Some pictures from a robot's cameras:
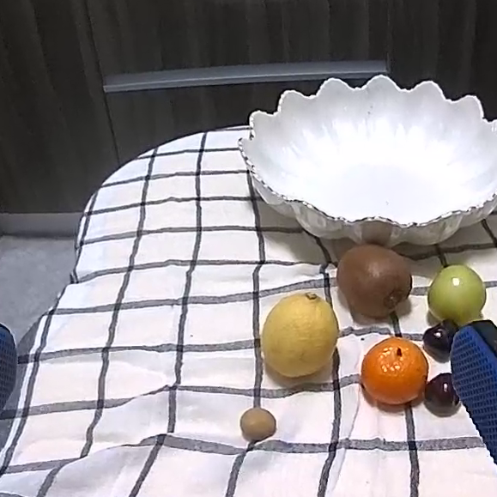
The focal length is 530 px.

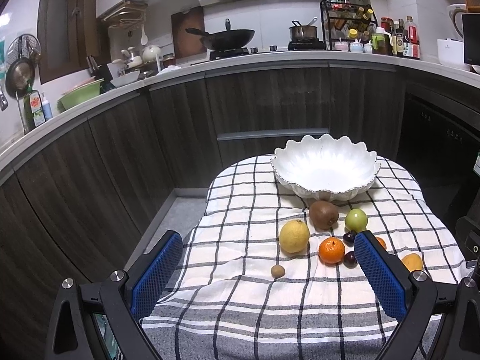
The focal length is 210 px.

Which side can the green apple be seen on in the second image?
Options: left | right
right
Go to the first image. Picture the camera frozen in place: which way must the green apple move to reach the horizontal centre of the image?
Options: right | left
left
